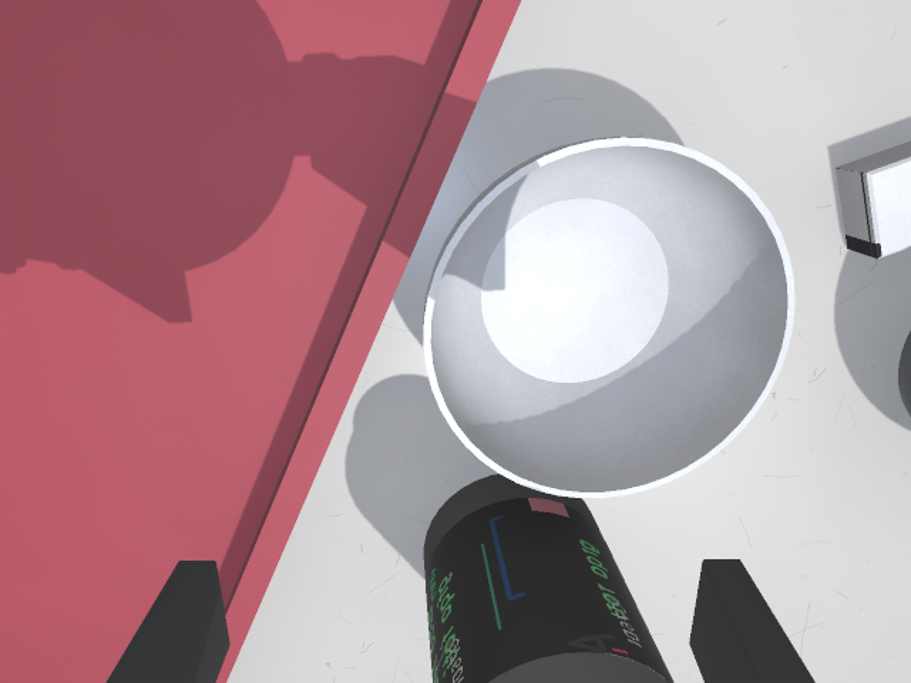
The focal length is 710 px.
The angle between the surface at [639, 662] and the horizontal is 89 degrees.
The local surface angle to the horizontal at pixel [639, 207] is 43 degrees.
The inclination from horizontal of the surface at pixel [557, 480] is 87 degrees.
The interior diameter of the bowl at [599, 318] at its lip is 8 centimeters.
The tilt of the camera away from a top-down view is 20 degrees.
